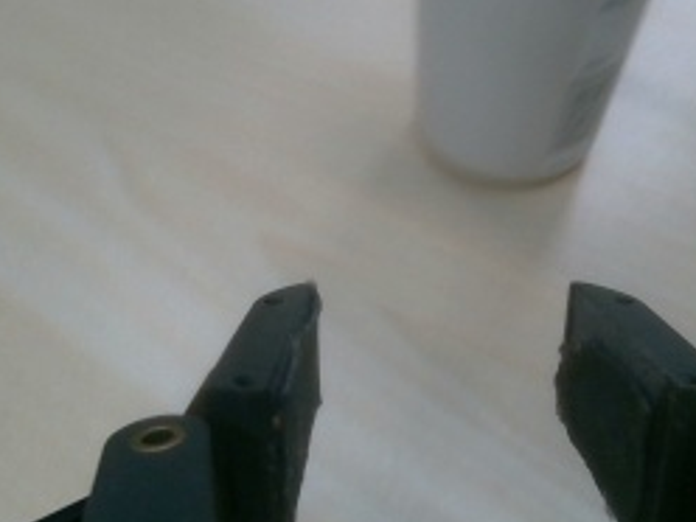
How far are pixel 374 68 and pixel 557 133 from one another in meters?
0.098

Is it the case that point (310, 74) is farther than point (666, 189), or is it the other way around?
point (310, 74)

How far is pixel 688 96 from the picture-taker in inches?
9.97

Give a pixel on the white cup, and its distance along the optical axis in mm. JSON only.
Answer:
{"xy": [523, 49], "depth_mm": 178}

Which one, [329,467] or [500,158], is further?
[500,158]

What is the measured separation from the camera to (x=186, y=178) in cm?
23.2

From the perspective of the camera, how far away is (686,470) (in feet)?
0.224

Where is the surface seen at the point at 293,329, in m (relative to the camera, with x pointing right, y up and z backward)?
(-0.008, -0.010, -0.087)

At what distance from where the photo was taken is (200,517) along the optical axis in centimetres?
5.5

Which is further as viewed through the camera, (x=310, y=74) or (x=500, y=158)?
(x=310, y=74)

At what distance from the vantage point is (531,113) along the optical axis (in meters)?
0.195

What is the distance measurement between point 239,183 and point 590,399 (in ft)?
0.551

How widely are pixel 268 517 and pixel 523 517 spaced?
0.102 metres

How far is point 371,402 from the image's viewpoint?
0.173 metres

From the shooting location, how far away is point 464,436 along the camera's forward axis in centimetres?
16.5

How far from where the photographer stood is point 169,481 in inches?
2.39

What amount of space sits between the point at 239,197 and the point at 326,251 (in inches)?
1.61

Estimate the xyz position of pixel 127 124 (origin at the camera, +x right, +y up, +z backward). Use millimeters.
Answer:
(-87, 54, -251)
